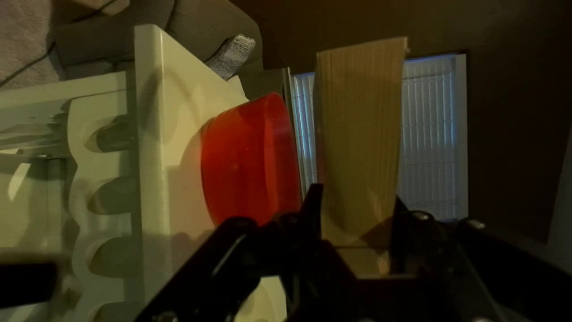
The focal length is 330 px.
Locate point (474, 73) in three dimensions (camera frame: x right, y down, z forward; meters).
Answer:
(1.135, -0.549, 2.004)

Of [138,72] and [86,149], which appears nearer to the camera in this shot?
[138,72]

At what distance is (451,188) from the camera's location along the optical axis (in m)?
2.231

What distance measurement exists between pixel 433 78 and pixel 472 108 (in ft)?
0.999

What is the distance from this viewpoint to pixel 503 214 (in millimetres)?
2186

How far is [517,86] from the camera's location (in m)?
1.975

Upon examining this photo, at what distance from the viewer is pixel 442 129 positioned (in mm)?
2139

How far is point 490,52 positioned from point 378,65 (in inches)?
89.48

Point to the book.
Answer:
[360,133]

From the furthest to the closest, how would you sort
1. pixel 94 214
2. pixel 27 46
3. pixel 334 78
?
pixel 27 46
pixel 94 214
pixel 334 78

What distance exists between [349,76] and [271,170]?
0.099 meters

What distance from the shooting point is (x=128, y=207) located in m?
0.206

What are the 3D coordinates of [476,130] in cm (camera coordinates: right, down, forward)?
(119.4, -20.7, 208.3)

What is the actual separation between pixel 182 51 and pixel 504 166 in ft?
7.843

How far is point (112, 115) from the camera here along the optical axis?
21.3cm

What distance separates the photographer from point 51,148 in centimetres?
41.3

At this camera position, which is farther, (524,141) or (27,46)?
(524,141)

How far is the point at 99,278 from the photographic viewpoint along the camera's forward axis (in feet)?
0.677
